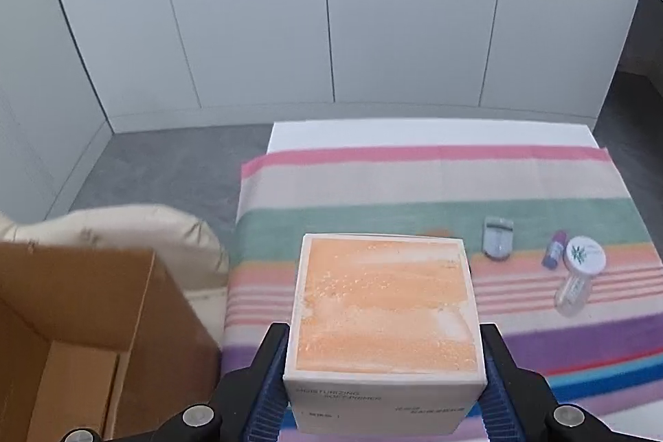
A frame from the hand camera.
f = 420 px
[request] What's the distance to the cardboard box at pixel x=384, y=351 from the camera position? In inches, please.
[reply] about 4.0 in
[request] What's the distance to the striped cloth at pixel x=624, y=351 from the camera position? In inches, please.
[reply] about 16.5 in
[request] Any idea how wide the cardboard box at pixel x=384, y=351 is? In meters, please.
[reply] about 0.049 m
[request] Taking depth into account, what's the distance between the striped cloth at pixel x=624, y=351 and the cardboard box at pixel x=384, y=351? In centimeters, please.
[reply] about 44.0 cm
